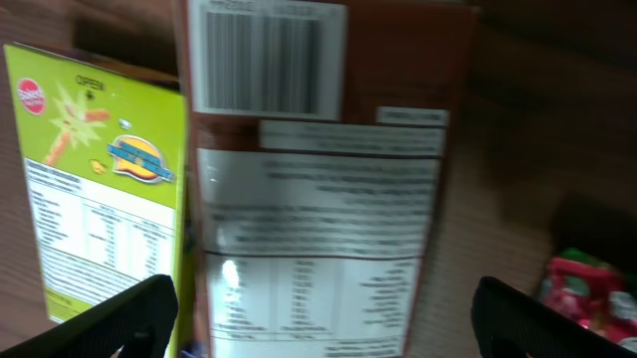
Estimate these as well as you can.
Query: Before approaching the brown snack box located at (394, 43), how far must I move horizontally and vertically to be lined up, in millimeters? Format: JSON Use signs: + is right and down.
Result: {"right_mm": 19, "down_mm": -67}
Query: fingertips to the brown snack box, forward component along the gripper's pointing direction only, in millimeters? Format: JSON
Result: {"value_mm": 15}
